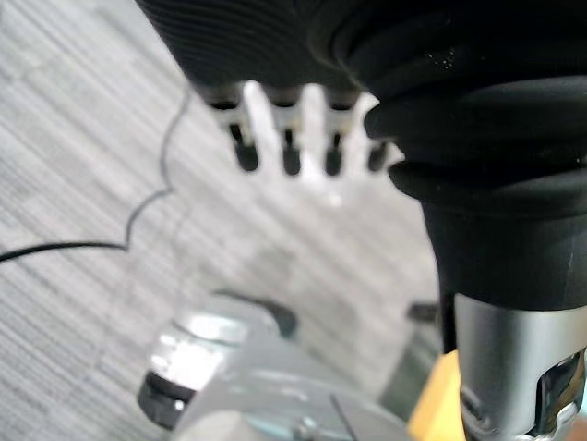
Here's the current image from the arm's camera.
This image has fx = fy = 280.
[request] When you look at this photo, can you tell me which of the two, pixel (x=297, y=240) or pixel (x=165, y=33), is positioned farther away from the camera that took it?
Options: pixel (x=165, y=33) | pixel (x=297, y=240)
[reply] pixel (x=297, y=240)
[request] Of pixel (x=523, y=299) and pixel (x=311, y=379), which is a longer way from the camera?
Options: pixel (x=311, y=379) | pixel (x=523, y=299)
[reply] pixel (x=311, y=379)
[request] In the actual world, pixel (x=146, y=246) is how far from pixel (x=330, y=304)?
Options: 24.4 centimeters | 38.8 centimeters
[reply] 38.8 centimeters
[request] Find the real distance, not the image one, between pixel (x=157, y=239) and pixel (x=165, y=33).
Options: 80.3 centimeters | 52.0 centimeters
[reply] 52.0 centimeters
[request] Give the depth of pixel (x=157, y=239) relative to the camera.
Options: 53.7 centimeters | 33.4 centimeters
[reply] 53.7 centimeters
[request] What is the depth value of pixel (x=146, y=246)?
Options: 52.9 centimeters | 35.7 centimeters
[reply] 52.9 centimeters
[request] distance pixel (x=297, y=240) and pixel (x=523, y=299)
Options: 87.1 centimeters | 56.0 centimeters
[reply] 56.0 centimeters
